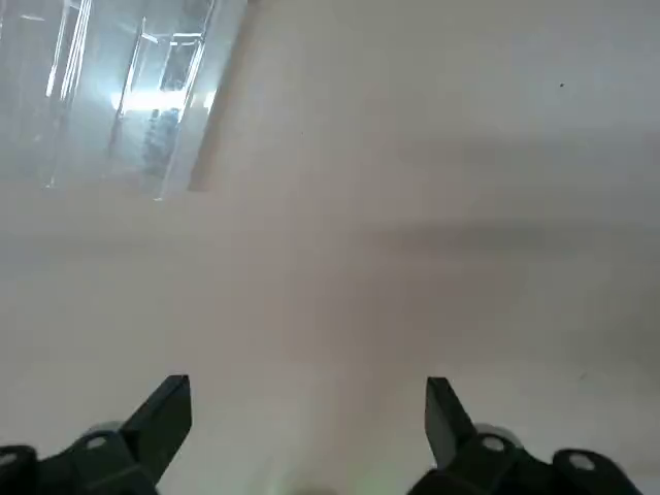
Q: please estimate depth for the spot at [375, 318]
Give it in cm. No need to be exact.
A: 55 centimetres
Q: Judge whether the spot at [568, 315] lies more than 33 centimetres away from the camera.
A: Yes
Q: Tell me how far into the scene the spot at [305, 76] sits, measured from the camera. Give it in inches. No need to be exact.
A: 18 inches
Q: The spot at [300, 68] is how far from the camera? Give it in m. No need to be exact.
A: 0.45 metres
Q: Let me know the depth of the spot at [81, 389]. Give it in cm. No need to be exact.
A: 61 centimetres
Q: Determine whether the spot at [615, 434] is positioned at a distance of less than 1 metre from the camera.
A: Yes
